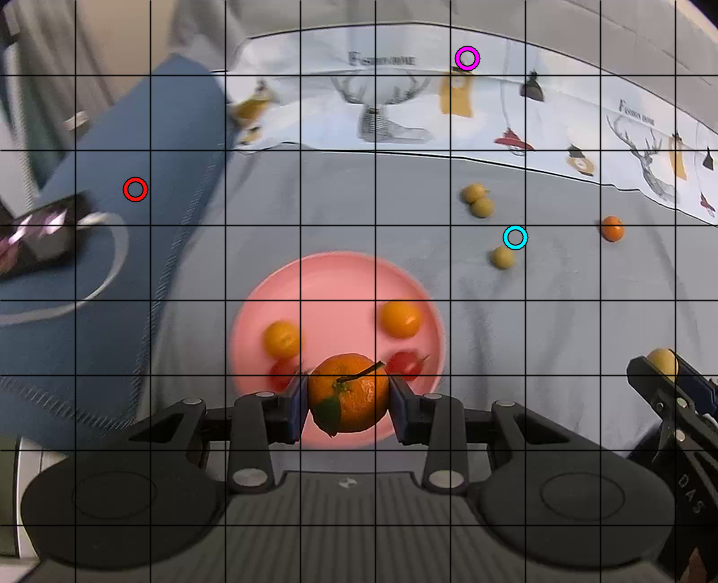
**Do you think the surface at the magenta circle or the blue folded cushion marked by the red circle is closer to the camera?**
The blue folded cushion marked by the red circle.

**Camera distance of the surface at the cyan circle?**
40 centimeters.

